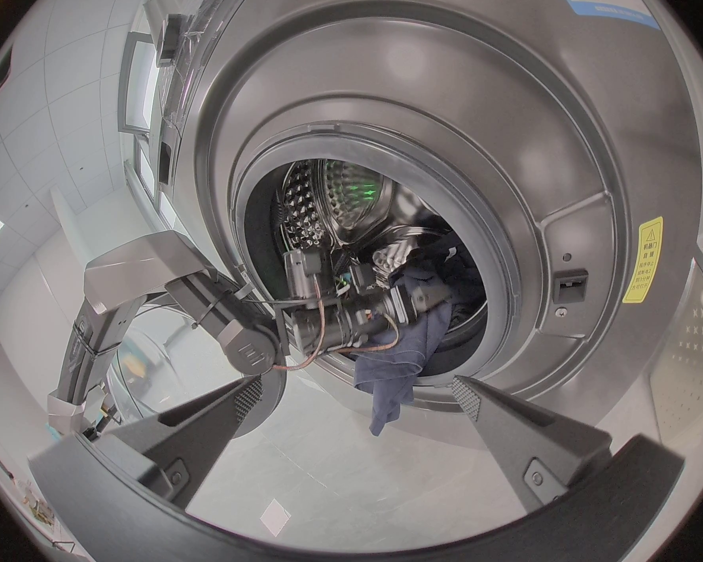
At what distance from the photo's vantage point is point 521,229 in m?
0.09

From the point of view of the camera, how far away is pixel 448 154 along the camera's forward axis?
0.286 ft

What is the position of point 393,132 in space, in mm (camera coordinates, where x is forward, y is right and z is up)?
(93, 22, 78)

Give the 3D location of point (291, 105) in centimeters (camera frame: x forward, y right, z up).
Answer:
(10.5, -3.9, 11.5)

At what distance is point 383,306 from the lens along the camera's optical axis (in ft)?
0.76

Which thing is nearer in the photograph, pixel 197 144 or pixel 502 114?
pixel 502 114

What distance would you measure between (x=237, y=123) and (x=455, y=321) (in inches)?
13.08

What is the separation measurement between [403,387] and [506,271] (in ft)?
0.63

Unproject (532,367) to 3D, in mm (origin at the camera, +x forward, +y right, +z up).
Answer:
(135, 158, -77)

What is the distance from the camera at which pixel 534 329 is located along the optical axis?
0.379 ft

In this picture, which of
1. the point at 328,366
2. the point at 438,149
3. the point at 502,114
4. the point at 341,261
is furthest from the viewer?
the point at 341,261

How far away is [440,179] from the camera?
0.09 m

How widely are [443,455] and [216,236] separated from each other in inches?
25.18

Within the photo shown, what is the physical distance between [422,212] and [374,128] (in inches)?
13.24

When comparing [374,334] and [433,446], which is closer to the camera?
[374,334]

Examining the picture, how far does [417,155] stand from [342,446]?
686mm

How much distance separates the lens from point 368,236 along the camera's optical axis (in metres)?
0.51

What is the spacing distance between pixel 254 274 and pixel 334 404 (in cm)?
58.1

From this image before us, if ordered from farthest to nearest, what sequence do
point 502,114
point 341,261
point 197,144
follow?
1. point 341,261
2. point 197,144
3. point 502,114

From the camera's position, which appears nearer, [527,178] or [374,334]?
[527,178]

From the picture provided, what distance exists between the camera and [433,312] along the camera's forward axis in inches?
9.42

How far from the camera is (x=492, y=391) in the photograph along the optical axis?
0.227 feet

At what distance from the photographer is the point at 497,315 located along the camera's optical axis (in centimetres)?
12.6
